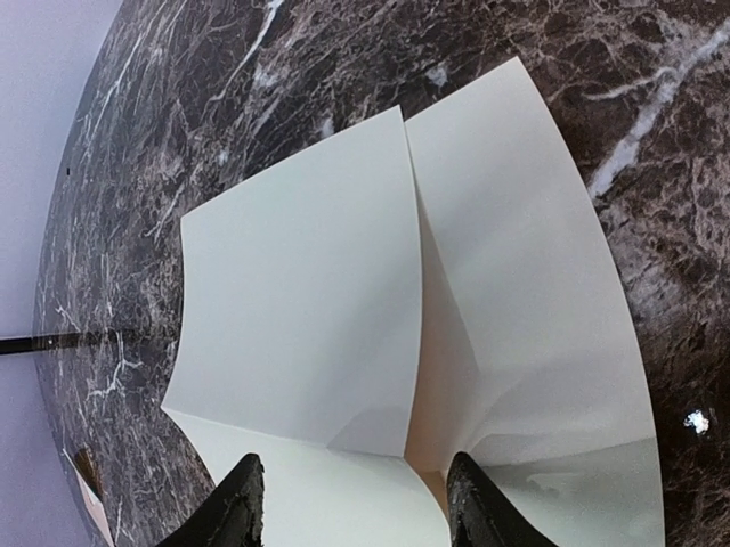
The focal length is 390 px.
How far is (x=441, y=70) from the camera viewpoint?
4.21 inches

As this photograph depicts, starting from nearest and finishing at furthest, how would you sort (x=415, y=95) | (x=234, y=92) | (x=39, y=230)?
(x=415, y=95) < (x=234, y=92) < (x=39, y=230)

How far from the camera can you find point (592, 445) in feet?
0.261

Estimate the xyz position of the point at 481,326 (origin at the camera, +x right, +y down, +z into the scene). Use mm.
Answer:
(34, 14, 101)

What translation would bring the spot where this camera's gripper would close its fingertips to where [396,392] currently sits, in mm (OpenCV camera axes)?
(13, -16, 22)

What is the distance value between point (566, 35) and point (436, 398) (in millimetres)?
110

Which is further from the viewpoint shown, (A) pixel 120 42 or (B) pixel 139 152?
(A) pixel 120 42

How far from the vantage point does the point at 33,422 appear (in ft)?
2.218

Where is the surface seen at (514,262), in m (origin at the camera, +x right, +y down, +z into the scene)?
(0.042, -0.003, 0.096)

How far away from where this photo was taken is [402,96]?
11.6 centimetres

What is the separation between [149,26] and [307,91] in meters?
0.234

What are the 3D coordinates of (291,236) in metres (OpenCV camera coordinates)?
(-0.024, -0.014, 0.146)

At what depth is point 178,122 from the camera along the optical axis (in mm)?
205

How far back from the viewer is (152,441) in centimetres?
24.5

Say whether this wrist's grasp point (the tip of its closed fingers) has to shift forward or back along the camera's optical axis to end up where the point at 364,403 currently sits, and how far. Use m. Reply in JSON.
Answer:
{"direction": "forward", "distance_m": 0.030}

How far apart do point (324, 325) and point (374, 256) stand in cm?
3.1

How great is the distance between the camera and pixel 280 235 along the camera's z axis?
150 mm

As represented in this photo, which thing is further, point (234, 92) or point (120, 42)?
point (120, 42)

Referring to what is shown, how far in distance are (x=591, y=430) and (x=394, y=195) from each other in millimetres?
88

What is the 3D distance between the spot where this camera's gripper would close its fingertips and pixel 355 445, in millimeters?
33

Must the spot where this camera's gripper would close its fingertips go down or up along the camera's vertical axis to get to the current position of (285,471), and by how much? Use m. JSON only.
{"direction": "down", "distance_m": 0.031}

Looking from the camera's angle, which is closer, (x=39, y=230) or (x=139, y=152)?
(x=139, y=152)

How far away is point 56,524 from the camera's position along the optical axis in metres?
0.566

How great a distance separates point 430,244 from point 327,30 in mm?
97

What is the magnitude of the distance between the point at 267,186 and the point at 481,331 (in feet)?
0.334

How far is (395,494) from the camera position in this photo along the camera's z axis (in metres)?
0.116

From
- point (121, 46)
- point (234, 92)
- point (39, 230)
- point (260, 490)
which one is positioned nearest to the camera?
point (260, 490)
